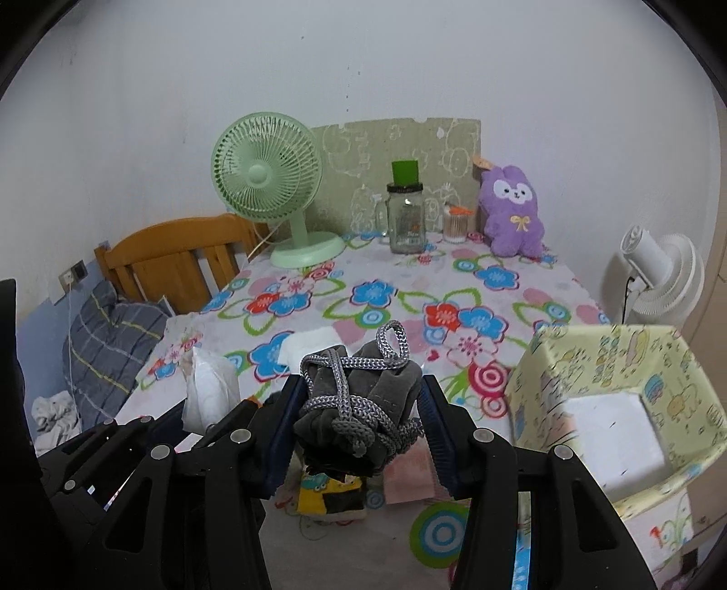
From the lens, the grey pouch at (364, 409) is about 9.0 cm away.
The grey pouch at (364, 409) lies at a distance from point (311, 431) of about 2.0 cm.
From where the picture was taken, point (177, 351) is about 38.1 cm away.
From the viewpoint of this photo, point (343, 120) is 54.4 cm away.
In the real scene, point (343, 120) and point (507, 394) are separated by 63.6 cm, point to point.
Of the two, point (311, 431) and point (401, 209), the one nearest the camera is point (311, 431).
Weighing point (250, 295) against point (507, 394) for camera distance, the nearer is point (507, 394).
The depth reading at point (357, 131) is 55.7 cm.
